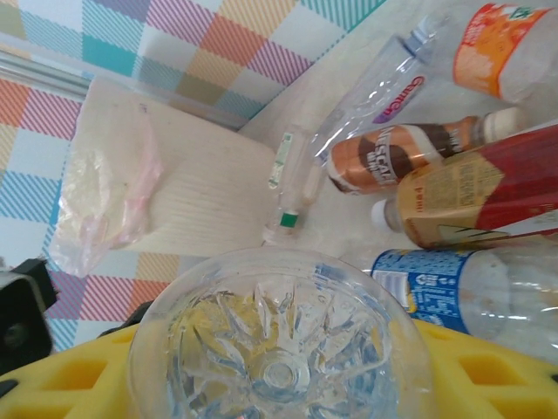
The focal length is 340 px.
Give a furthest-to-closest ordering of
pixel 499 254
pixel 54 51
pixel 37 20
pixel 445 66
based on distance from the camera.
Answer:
pixel 54 51, pixel 37 20, pixel 445 66, pixel 499 254

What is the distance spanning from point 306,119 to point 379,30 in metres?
0.16

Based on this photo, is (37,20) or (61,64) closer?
(37,20)

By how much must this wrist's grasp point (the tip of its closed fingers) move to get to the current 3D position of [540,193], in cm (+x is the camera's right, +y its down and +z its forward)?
(13.6, -4.4, 8.3)

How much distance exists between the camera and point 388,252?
10.93 inches

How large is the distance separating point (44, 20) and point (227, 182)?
407 mm

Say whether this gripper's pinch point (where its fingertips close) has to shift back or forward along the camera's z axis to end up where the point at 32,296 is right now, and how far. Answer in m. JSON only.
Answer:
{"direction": "forward", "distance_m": 0.041}

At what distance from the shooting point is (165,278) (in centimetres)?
74.8

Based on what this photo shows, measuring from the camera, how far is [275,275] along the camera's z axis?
87 millimetres

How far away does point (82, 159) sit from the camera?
40.7 centimetres

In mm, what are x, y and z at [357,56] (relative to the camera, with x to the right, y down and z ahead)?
(110, -205, 453)

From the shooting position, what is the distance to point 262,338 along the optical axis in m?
0.08

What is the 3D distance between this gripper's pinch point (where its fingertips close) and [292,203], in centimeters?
37.9

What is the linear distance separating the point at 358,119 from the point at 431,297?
0.670 ft

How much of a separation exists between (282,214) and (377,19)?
10.91 inches

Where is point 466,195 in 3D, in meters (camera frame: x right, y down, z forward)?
(0.119, -0.009, 0.211)

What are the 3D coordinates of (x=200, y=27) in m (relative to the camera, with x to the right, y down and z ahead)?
(-0.117, -0.287, 0.533)

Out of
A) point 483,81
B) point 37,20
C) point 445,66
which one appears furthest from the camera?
point 37,20

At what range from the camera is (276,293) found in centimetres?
8.5

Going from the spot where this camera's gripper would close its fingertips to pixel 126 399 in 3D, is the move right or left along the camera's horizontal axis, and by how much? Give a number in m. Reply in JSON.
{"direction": "left", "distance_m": 0.030}

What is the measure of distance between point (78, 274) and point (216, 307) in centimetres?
45.3

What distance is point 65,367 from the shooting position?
69mm

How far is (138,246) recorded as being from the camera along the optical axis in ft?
1.66

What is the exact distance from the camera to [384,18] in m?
0.42

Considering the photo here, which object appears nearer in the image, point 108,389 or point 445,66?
point 108,389

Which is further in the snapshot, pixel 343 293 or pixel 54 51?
pixel 54 51
